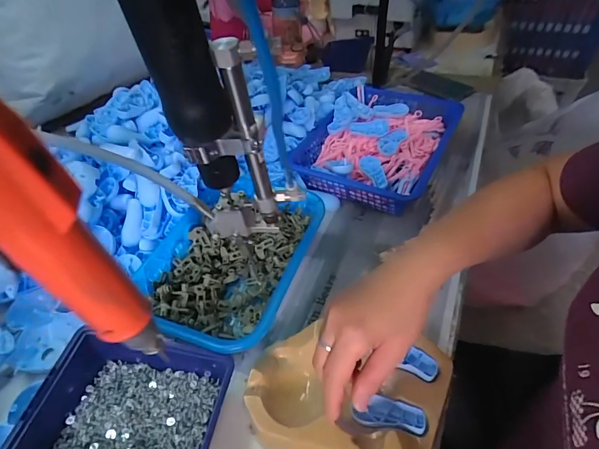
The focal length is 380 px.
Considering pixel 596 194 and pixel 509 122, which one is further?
pixel 509 122

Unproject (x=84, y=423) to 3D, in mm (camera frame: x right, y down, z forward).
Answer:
(-204, 189, 362)

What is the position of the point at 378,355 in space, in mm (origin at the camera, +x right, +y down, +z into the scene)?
(65, 108, 313)

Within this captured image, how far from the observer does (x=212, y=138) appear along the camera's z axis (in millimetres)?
231

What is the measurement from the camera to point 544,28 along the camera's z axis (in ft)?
4.406

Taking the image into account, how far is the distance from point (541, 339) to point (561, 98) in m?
0.896

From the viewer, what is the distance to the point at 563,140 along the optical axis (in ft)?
3.469

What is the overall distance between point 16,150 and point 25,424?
30.7 centimetres

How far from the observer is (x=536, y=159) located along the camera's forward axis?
3.599ft

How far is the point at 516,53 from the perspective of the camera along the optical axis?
4.727ft

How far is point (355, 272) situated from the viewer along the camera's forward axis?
0.515 m

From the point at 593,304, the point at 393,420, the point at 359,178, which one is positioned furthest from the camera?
the point at 359,178

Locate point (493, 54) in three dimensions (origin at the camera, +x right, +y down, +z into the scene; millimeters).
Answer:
(469, -411, 924)

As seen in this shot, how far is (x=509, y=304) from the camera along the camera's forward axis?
1214 millimetres

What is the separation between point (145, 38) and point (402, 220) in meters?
0.463

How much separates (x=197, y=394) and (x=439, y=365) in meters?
0.246

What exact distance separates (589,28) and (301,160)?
1274mm

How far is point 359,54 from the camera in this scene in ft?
3.261

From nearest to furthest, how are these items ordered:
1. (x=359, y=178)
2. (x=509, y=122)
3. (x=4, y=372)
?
(x=4, y=372) < (x=359, y=178) < (x=509, y=122)

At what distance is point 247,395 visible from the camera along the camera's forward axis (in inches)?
14.26

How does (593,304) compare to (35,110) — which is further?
(35,110)

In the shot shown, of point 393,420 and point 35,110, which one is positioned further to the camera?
point 35,110

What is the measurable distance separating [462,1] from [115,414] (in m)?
1.160
